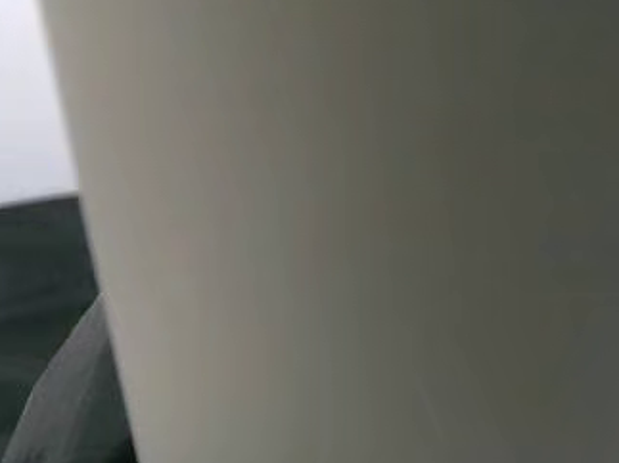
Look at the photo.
<question>If I'm looking through this camera, how far away is pixel x=539, y=291 in cm?</question>
<answer>Around 5.1 centimetres.</answer>
<question>Checking: how far is pixel x=378, y=335 from my camera right now in cm?</question>
<answer>Around 5.3 centimetres.</answer>
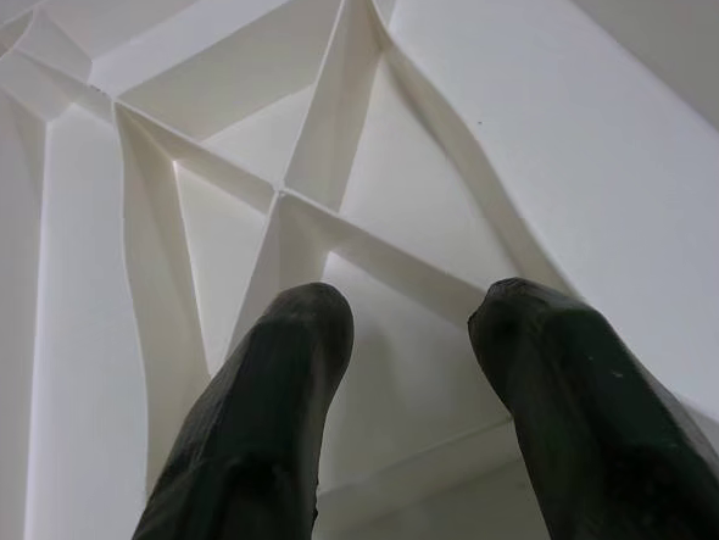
<question>If I'm looking through this camera, how far away is pixel x=68, y=461 in cm?</question>
<answer>Around 15.3 centimetres.</answer>
<question>Checking: how far is pixel x=602, y=129 from my camera right now in cm?</question>
<answer>Around 13.5 centimetres.</answer>
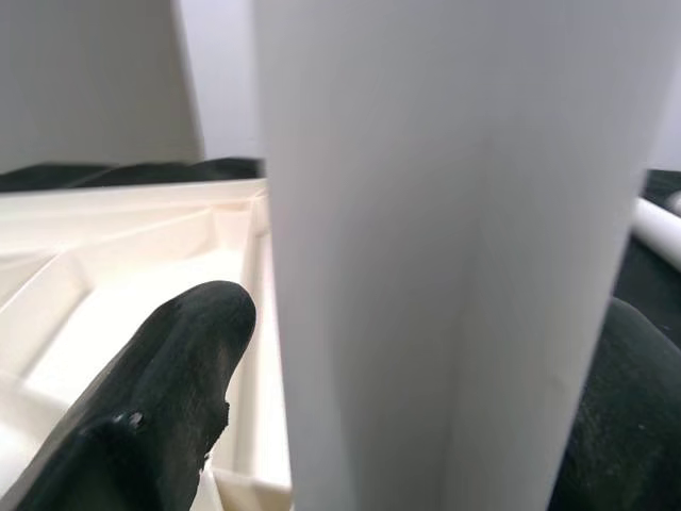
<question>If I'm looking through this camera, how far away is pixel x=400, y=66 in cm?</question>
<answer>Around 5.1 centimetres.</answer>
<question>Checking: how far is pixel x=225, y=416 from my camera right now in cm?</question>
<answer>Around 7.3 centimetres.</answer>
